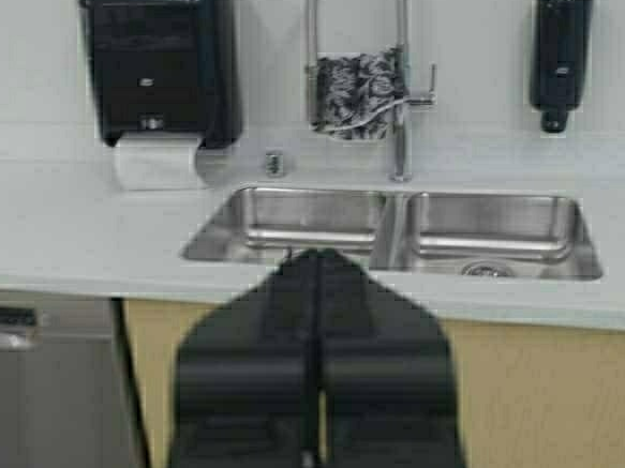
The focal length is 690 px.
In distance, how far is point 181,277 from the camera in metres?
1.11

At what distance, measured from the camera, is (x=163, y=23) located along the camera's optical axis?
130.0 centimetres

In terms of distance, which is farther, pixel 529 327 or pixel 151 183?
pixel 151 183

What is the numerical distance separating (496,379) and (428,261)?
0.38 meters

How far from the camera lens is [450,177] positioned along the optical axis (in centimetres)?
143.6

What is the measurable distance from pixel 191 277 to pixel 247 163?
504 millimetres

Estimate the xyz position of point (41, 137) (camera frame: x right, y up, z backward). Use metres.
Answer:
(-0.639, 0.228, -1.647)

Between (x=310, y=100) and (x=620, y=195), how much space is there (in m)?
0.62

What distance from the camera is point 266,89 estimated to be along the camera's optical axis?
4.855 feet

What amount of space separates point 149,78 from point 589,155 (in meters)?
0.90

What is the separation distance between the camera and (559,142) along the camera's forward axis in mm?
1395

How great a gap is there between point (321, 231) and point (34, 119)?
73.7 centimetres

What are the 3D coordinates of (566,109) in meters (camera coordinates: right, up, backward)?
(0.488, 0.240, -1.297)

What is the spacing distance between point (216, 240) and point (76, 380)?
35.3 centimetres

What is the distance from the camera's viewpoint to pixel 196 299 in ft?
3.53

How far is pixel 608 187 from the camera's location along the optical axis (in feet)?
4.40

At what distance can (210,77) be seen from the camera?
133.6 cm

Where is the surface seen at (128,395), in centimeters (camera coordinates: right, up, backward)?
(-32.8, -28.9, -124.2)

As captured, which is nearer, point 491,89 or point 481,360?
point 481,360

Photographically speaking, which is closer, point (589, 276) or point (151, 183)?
point (589, 276)

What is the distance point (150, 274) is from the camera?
1126 mm
